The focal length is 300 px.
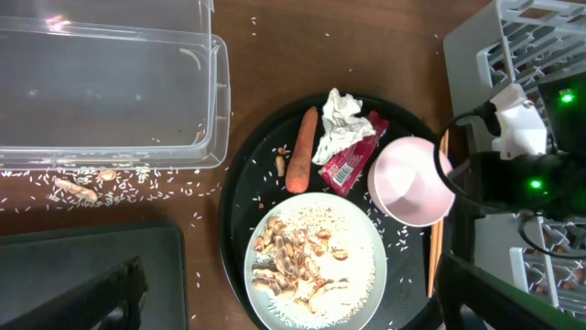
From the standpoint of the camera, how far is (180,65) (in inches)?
15.97

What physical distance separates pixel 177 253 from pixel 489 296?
1.159ft

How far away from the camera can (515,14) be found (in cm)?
45.6

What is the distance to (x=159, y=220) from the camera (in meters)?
0.365

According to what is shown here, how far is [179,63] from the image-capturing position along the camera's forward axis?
406mm

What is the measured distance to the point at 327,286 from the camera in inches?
14.92

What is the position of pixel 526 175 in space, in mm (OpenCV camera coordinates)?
(220, 10, 279)

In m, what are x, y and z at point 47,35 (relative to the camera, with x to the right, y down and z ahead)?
(-0.314, -0.166, 0.375)

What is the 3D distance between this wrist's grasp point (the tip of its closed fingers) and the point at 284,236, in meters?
0.291

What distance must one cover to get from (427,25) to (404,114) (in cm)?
19.8

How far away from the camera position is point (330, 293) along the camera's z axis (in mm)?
380

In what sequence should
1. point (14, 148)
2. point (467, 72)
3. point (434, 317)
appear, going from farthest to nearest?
point (467, 72) → point (434, 317) → point (14, 148)

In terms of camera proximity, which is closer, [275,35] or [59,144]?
[59,144]

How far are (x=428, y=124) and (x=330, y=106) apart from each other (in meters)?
0.178

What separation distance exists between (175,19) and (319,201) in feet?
1.059

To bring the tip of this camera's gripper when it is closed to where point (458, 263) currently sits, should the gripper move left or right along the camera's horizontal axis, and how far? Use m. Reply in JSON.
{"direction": "right", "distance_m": 0.048}

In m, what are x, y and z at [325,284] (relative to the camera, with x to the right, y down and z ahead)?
(0.041, 0.152, 0.379)

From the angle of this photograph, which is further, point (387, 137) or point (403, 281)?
point (387, 137)

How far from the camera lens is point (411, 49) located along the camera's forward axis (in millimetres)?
501

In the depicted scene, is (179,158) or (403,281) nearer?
(179,158)

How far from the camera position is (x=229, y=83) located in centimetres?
41.5

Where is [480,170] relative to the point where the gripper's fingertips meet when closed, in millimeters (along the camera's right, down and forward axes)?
(194, -29, 211)

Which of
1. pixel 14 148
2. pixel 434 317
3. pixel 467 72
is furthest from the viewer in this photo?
pixel 467 72

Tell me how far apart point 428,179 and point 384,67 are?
0.631ft

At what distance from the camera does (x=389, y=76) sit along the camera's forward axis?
0.481 metres

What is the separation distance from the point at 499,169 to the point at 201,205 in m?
0.343

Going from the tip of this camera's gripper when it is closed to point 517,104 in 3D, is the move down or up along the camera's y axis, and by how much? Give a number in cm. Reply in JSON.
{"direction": "up", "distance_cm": 9.7}
